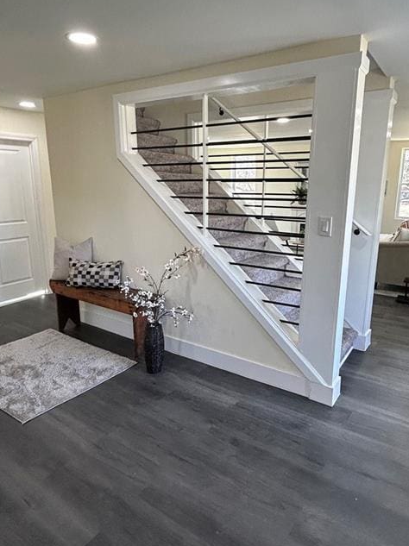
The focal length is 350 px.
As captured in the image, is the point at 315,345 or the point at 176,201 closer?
the point at 315,345

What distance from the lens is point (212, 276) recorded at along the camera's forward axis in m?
2.86

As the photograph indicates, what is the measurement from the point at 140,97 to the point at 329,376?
2.65 m

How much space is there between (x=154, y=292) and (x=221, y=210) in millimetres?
1183

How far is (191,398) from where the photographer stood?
2.57 m

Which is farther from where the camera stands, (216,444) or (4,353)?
(4,353)

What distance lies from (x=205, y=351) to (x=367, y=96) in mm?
2579

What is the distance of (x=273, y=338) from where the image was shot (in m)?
2.60

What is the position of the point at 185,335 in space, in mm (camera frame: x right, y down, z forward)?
(-163, 559, 3176)

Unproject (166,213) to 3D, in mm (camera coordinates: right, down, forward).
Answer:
(-326, -512, 3011)

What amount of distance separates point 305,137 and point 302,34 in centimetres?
56

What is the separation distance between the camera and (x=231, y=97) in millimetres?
3691

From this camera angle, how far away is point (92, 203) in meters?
3.60

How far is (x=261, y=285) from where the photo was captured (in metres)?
2.69

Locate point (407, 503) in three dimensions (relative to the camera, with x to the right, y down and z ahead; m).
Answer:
(1.00, 1.13, 1.70)

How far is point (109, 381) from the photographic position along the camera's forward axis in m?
2.82

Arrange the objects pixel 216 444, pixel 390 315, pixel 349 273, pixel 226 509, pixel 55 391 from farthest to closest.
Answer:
1. pixel 390 315
2. pixel 349 273
3. pixel 55 391
4. pixel 216 444
5. pixel 226 509

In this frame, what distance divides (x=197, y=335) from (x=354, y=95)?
216 cm

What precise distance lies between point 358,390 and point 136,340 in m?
1.86

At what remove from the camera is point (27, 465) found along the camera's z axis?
2.01m

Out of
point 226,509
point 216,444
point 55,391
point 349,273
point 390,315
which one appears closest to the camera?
point 226,509

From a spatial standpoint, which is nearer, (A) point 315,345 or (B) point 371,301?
(A) point 315,345

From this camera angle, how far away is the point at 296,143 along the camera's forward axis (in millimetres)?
6552
